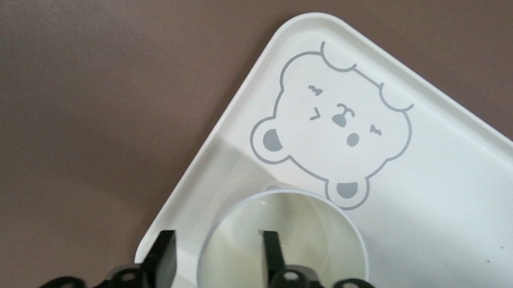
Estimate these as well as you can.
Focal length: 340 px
To be in line with the cup at x=316, y=239, the fingertips should slide 59 millimetres right.
Ignoring sideways offset, the cup at x=316, y=239 is ahead of the fingertips along the approach axis by 45 millimetres.
